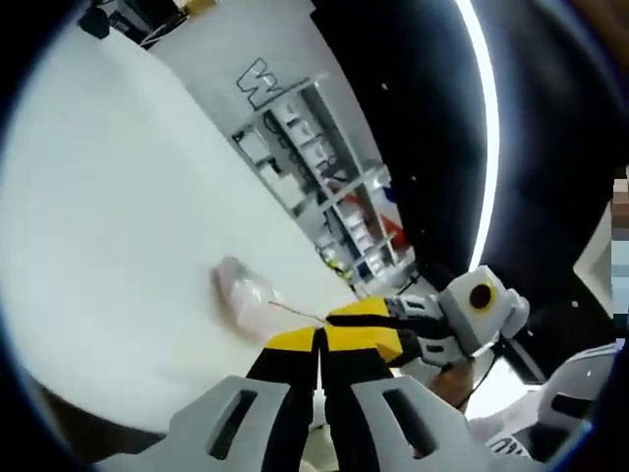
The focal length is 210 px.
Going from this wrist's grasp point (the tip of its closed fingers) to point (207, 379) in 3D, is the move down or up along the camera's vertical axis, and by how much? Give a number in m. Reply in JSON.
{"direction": "down", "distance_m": 0.024}

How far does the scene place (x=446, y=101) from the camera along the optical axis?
174.0 cm

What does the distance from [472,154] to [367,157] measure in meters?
1.930

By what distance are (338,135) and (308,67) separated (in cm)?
110.9

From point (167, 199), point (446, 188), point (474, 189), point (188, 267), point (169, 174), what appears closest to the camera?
point (188, 267)

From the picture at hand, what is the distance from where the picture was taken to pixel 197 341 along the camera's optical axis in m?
0.092

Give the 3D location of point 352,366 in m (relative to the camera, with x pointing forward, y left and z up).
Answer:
(0.065, -0.013, -0.048)

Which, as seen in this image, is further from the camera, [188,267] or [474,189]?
[474,189]

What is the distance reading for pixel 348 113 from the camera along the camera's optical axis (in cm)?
287.4

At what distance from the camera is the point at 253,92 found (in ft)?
6.959

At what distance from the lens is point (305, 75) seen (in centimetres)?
223.3

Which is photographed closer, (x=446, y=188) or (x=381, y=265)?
(x=446, y=188)

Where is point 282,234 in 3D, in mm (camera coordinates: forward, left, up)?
(582, 99, 3)

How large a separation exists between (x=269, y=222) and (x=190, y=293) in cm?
42.1

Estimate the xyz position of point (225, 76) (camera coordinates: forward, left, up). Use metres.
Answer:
(1.815, 1.130, 1.945)

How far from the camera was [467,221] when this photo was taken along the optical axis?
2.895 m

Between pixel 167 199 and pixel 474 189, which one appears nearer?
pixel 167 199

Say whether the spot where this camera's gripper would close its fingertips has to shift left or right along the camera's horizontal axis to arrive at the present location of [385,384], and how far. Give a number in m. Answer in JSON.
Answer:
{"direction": "right", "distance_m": 0.024}

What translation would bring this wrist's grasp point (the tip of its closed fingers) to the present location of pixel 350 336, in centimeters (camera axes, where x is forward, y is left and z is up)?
(-3.6, -1.7, 0.4)

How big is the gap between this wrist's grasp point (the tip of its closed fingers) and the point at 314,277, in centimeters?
42.9

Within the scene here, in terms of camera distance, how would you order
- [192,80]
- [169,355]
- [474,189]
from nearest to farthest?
1. [169,355]
2. [192,80]
3. [474,189]

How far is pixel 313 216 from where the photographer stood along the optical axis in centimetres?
209.8

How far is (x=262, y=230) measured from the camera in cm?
40.8

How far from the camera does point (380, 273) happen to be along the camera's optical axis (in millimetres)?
4645

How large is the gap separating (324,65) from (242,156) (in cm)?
177.9

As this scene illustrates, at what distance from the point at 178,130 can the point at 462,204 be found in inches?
141.60

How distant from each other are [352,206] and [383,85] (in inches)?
80.22
